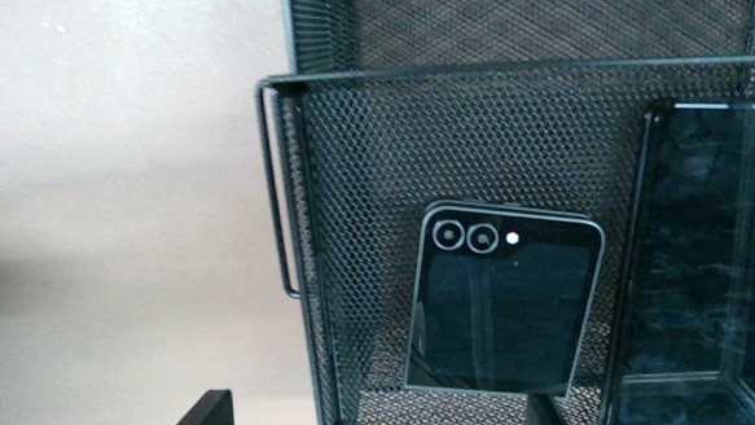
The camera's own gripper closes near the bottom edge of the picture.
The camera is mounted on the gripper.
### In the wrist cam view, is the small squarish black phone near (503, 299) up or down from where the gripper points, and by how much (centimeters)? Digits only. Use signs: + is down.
-2.2

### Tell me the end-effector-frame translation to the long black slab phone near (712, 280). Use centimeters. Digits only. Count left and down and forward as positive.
[-12.9, -3.3, 3.8]

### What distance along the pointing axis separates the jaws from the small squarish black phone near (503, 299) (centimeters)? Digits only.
5.0

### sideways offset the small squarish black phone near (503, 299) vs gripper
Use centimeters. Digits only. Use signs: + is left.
-4.7

